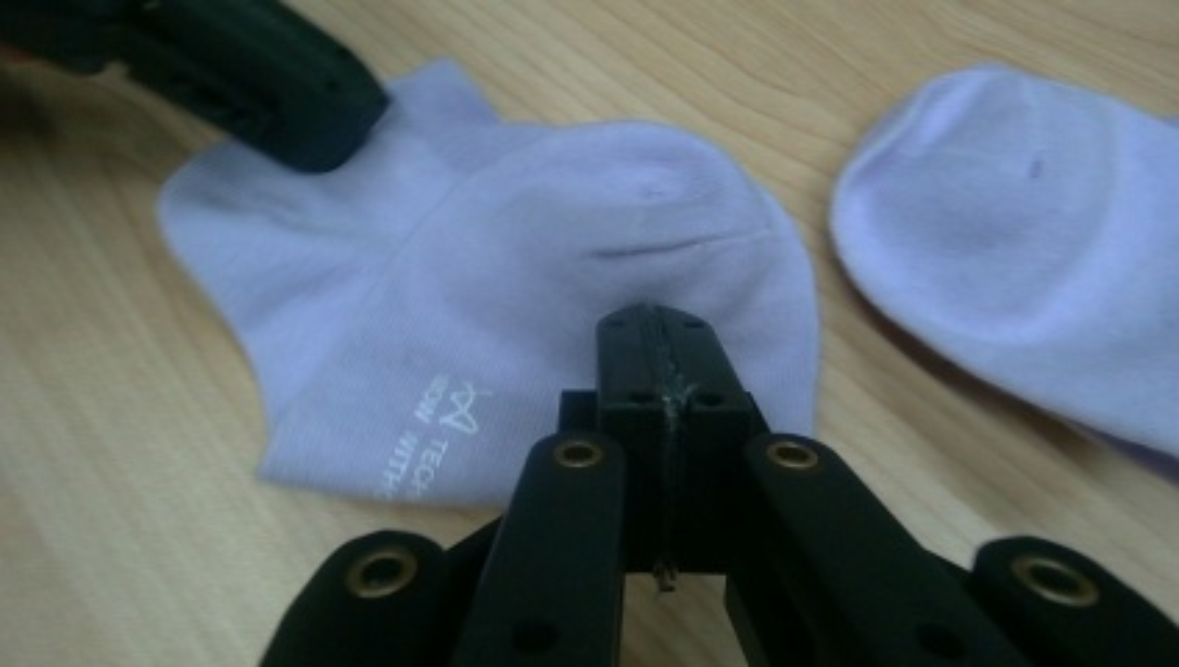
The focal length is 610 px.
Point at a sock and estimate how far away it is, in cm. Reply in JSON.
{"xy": [415, 276], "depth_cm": 10.4}
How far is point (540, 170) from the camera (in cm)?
12.5
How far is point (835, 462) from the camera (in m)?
0.070
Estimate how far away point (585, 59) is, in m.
0.154
